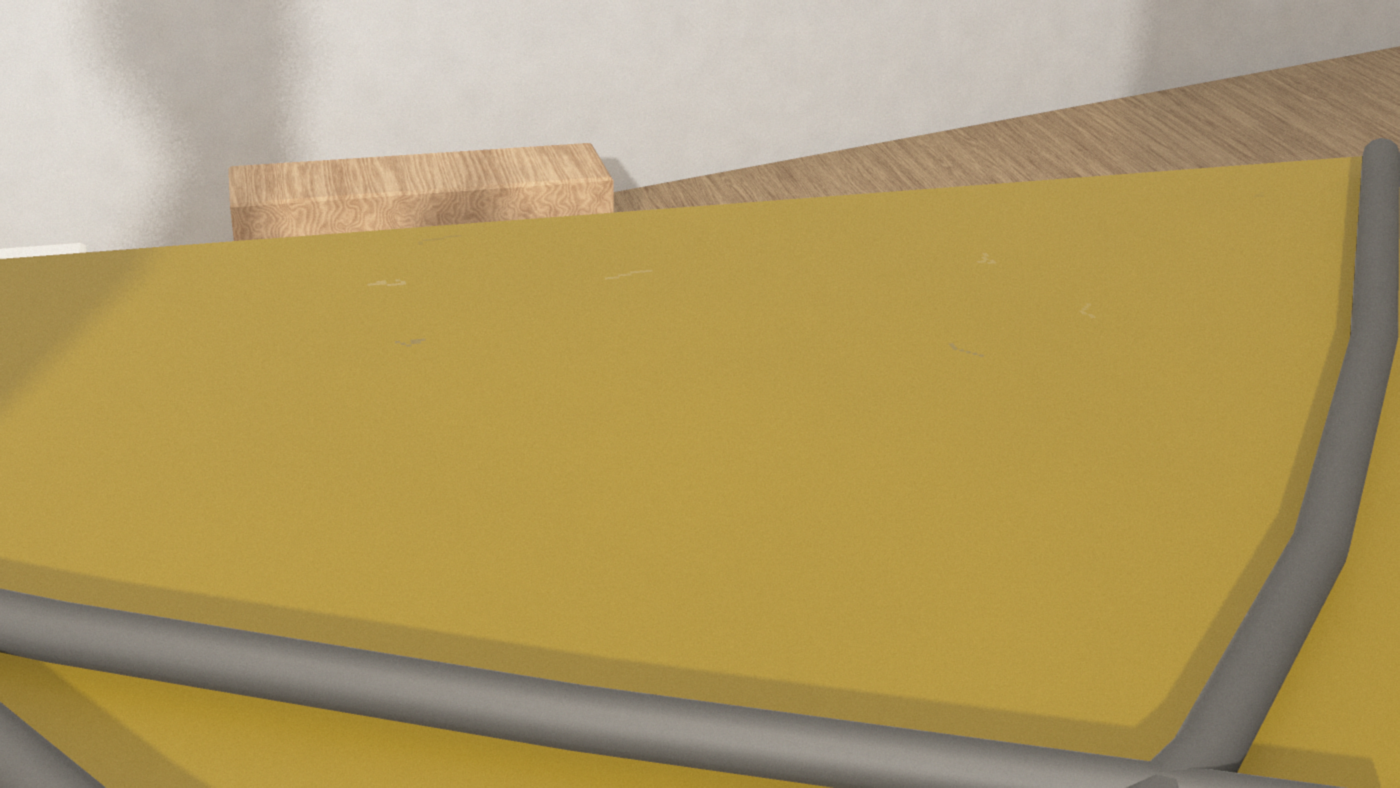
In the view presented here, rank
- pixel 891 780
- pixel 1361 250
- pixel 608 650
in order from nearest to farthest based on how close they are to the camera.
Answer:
pixel 891 780
pixel 608 650
pixel 1361 250

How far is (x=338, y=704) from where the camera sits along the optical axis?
0.17 metres

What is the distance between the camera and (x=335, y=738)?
6.56 inches

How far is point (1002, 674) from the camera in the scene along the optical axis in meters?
0.18

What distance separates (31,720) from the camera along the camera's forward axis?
0.551 feet

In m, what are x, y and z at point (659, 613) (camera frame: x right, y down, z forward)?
(-0.004, 0.024, 0.186)

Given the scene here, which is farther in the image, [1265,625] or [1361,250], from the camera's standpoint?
[1361,250]

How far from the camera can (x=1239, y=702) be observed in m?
0.17

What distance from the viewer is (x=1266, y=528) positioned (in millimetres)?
204

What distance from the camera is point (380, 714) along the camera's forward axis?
0.547 feet

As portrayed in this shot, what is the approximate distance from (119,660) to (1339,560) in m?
0.13

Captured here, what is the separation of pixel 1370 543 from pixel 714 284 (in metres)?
0.10

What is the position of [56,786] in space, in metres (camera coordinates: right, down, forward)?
(-0.057, 0.034, 0.150)

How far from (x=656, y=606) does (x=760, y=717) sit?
0.03m

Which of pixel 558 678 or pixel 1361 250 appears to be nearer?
pixel 558 678

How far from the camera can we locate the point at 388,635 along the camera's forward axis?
0.596ft

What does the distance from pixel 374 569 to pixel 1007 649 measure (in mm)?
71

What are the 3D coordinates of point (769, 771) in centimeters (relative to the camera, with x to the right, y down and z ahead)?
(0.6, 3.5, 16.0)

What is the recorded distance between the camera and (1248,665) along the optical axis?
0.17 metres

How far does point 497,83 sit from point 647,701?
8.201ft

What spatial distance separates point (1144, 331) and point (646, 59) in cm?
251.5

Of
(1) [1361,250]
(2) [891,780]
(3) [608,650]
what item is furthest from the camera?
(1) [1361,250]

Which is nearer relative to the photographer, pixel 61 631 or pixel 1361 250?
pixel 61 631
